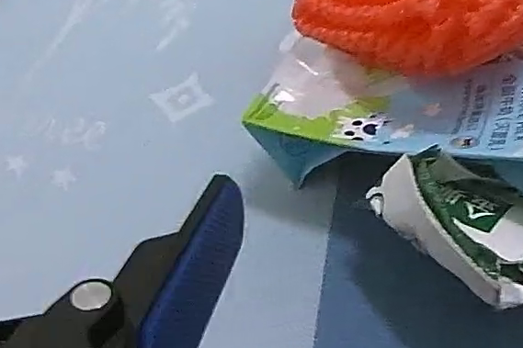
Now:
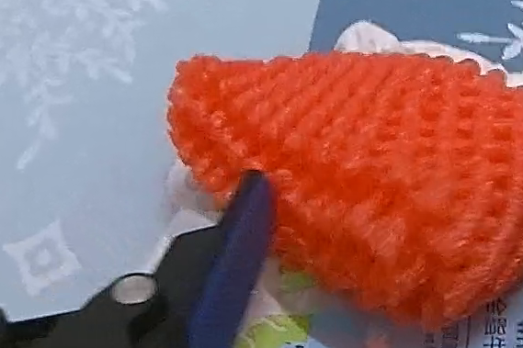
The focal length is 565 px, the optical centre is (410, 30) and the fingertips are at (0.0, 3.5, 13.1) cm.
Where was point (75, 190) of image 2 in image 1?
[207, 57]
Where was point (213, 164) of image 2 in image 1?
[328, 29]
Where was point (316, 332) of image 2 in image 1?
[392, 106]
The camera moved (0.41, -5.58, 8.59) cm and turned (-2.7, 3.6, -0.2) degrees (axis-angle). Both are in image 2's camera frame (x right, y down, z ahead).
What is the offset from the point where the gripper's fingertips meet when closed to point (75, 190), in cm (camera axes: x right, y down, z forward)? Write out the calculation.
Same point in image 1: (207, 57)
Lens distortion: too large to triangulate
Depth by eye ≈ 16.9 cm
Right of the camera ≈ -11.9 cm
Down from the camera ≈ 5.7 cm
Offset = (right, down, depth) - fingertips = (-11.9, 5.7, 16.9) - (0.0, 3.5, 13.1) = (-11.9, 2.2, 3.8) cm
Is that point where the fingertips would close? no
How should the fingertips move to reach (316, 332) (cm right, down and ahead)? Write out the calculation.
Same point in image 1: (392, 106)
Lens distortion: too large to triangulate
Depth by eye ≈ 11.4 cm
Right of the camera ≈ -2.1 cm
Down from the camera ≈ 6.9 cm
Offset = (right, down, depth) - fingertips = (-2.1, 6.9, 11.4) - (0.0, 3.5, 13.1) = (-2.1, 3.4, -1.7) cm
Is that point where the fingertips would close? no
